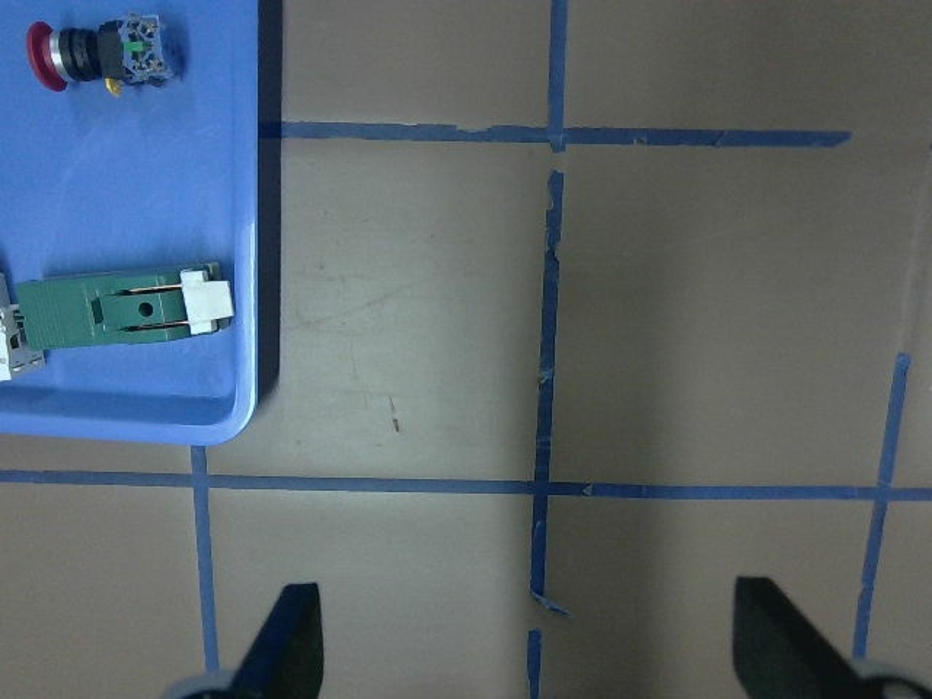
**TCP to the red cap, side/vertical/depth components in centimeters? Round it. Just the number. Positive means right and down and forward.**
[-26, -21, 25]

